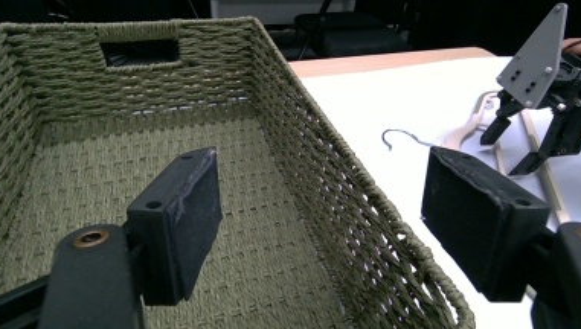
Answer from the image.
Estimate how far from the lens the surface at [461, 175] is. ~0.086 metres
For this image, determine the depth of the surface at [462, 328]. ~0.138 metres
how far away is the surface at [552, 171] from the camera in this shot ~0.416 metres
Is the surface at [269, 40] more remote from the camera than the surface at [468, 209]? True or false? true
Who's farther from the camera here, the surface at [551, 294] or the surface at [252, 247]? the surface at [252, 247]
